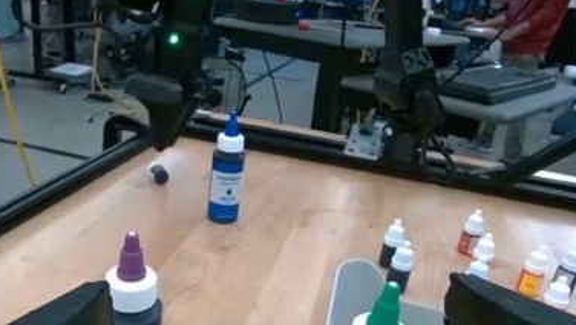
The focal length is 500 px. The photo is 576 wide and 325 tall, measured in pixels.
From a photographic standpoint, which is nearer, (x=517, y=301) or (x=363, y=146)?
(x=517, y=301)

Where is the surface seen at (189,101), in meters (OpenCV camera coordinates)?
(-0.115, -0.069, 0.571)

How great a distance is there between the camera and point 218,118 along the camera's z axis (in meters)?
0.812

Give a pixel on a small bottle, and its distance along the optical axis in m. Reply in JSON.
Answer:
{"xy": [160, 170], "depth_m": 0.580}

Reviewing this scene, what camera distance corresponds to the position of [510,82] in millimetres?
1099

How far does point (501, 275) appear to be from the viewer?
49.8cm

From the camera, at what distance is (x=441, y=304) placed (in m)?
0.432

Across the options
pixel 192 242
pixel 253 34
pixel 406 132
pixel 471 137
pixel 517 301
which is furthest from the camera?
pixel 253 34

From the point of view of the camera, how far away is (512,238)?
58.1 cm

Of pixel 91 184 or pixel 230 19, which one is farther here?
pixel 230 19

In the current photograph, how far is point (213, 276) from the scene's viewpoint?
41.5cm

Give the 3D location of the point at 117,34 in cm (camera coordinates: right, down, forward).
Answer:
(-19.1, -14.3, 54.7)

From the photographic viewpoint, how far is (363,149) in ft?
2.462

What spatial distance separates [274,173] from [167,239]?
0.761 feet

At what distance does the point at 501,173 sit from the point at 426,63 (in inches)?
7.15

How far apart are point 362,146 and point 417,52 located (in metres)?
0.148

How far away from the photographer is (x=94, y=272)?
39.3 centimetres

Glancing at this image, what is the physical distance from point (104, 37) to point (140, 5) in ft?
0.182
